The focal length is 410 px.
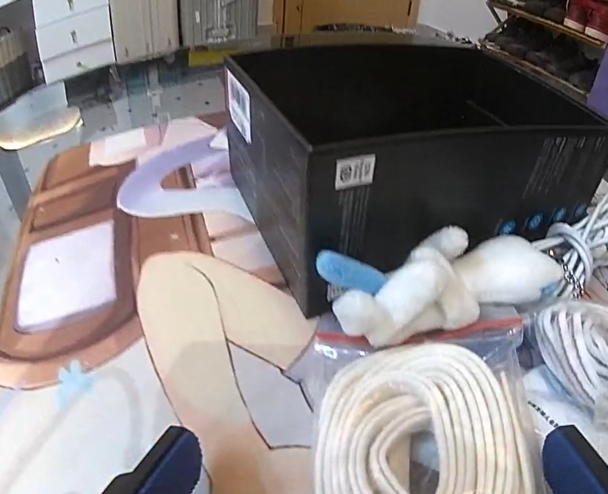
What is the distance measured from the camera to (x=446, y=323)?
13.3 cm

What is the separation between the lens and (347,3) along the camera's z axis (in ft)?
7.26

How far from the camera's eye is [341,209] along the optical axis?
0.413 ft

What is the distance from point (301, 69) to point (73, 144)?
0.745 ft

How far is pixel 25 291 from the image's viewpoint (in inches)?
6.89

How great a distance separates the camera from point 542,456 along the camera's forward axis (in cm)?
8.9

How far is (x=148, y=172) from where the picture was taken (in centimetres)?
24.9

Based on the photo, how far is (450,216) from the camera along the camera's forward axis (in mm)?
146

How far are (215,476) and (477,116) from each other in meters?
0.27

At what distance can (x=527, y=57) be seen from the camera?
1.42m

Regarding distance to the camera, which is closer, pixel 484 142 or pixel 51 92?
pixel 484 142

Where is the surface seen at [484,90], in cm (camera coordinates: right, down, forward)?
(11.8, -11.3, 25.0)

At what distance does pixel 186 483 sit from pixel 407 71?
0.788ft

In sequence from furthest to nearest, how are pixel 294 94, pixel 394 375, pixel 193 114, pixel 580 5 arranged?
pixel 580 5
pixel 193 114
pixel 294 94
pixel 394 375

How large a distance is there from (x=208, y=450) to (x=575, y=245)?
175 millimetres

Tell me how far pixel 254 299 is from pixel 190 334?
0.100 feet

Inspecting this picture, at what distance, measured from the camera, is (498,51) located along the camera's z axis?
1.57m

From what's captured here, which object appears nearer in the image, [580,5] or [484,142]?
[484,142]

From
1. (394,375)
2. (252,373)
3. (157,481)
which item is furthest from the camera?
(252,373)

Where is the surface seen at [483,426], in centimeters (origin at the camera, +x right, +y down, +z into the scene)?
(4.7, 4.7, 9.4)

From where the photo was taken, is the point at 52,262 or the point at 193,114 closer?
the point at 52,262

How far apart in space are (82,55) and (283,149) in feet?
6.24

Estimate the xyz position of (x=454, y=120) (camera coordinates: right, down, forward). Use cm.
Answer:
(10.3, -9.3, 27.1)
